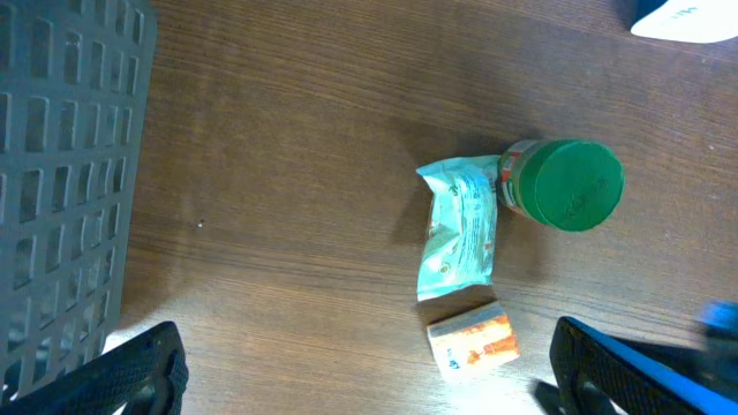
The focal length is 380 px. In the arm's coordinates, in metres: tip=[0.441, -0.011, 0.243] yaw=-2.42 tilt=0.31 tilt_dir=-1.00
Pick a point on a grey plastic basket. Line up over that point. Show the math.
Grey plastic basket: pixel (75, 42)
Where the gripper would land: (356, 204)
Offset right in the picture: about -0.163 m
Offset up in the picture: about 0.108 m
Picture right, in the arm's axes = (cos(yaw), sin(yaw)) = (cos(-2.42), sin(-2.42)) = (-0.751, -0.661)
Picture up, in the arm's axes = (-sin(yaw), cos(yaw)) = (0.661, -0.751)
Move = offset right * picture right + offset up * picture up = -0.163 * (-0.751, -0.661) + 0.108 * (0.661, -0.751) = (0.194, 0.027) m
New position = tip + move = (0.441, -0.011) + (0.194, 0.027) = (0.635, 0.016) m
Length of the move = sqrt(0.194^2 + 0.027^2) = 0.196 m
Lined up already (within 0.02 m)? 0.196 >= 0.02, so no
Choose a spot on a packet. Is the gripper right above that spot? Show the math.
Packet: pixel (459, 178)
Where the gripper would land: (356, 204)
Offset right in the picture: about 0.081 m
Offset up in the picture: about 0.029 m
Picture right, in the arm's axes = (cos(yaw), sin(yaw)) = (cos(-2.42), sin(-2.42)) = (-0.751, -0.661)
Picture up, in the arm's axes = (-sin(yaw), cos(yaw)) = (0.661, -0.751)
Move = offset right * picture right + offset up * picture up = 0.081 * (-0.751, -0.661) + 0.029 * (0.661, -0.751) = (-0.042, -0.075) m
New position = tip + move = (0.441, -0.011) + (-0.042, -0.075) = (0.399, -0.086) m
Length of the move = sqrt((-0.042)^2 + (-0.075)^2) = 0.086 m
Lined up (within 0.02 m)? 0.086 >= 0.02, so no
